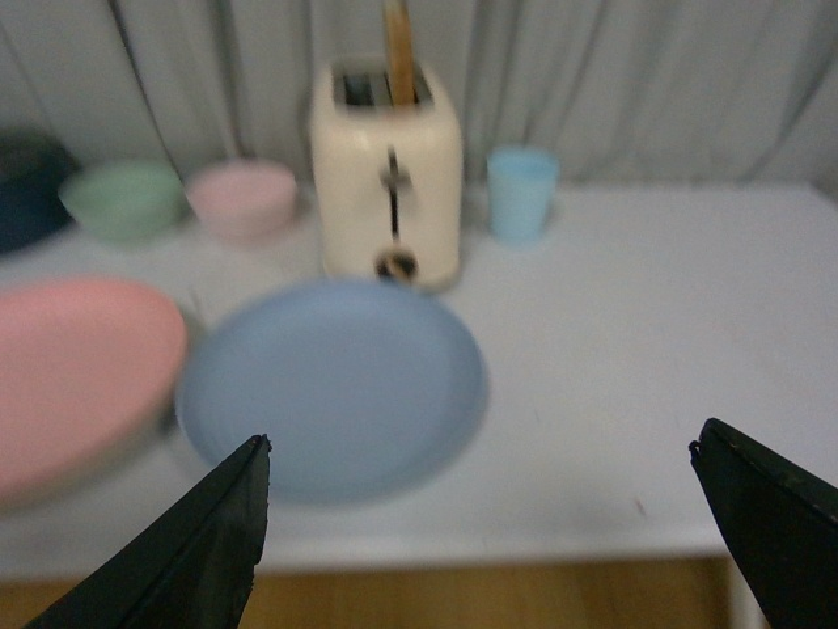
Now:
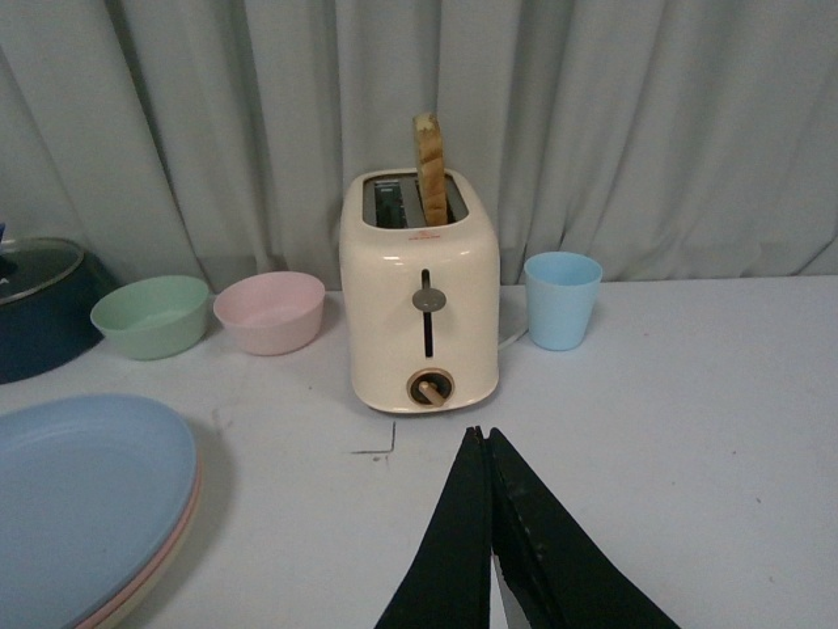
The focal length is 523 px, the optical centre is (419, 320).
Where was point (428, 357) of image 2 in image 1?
[394, 236]
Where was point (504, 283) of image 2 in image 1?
[468, 178]
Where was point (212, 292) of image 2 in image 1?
[180, 179]
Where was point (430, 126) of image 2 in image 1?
[399, 12]
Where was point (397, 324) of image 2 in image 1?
[365, 205]
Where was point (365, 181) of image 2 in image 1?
[335, 67]
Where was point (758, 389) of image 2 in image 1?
[689, 279]
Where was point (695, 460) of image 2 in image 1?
[627, 335]
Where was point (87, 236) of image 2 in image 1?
[47, 116]
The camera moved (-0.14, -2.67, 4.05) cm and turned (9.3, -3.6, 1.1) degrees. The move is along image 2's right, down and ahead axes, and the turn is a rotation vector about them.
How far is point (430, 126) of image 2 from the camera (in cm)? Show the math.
In image 1: (399, 12)
Lens distortion: small
Without the rotation = (399, 12) rotated by (-9.3, 3.6, -1.1) degrees = (428, 117)
Disparity in y = 117 − 126 = -9 px, too small to triangulate
Depth ≈ 41.6 cm
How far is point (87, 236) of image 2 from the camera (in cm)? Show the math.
In image 1: (47, 116)
Lens distortion: small
Without the rotation = (47, 116) rotated by (-9.3, 3.6, -1.1) degrees = (107, 221)
Disparity in x = 107 − 87 = 20 px
Pixels from centre = 107 − 419 = -312 px
Depth = (focal length × move right − pixels from centre × move ahead) / disparity = (523 × (-0.14) − (-312) × 4.05) / 20 = (-73.22 − (-1263.6)) / 20 = 1190.38 / 20 = 59.5 cm
